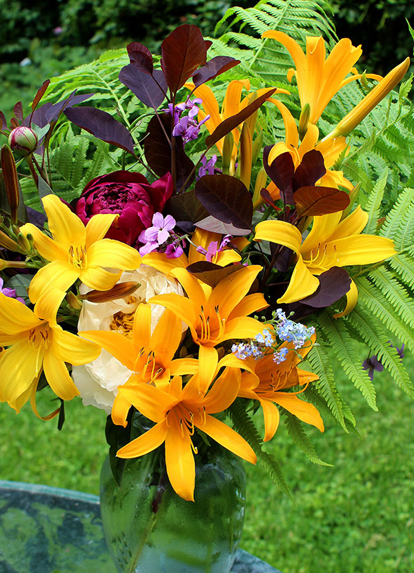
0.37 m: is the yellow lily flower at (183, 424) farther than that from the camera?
Yes
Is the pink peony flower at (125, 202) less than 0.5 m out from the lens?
No
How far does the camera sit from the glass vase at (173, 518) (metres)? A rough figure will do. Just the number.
0.83
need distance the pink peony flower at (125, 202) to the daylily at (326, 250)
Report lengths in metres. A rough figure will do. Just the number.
0.18
